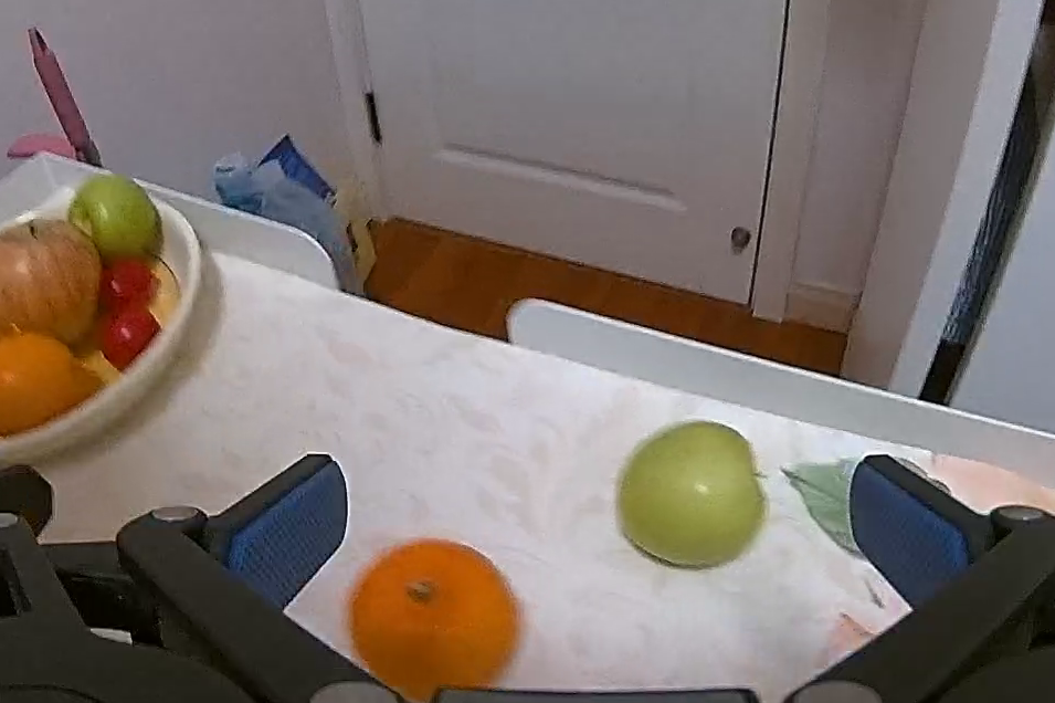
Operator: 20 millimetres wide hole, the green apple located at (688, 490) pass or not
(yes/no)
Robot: No
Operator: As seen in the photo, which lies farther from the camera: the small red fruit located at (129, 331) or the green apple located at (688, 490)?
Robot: The small red fruit
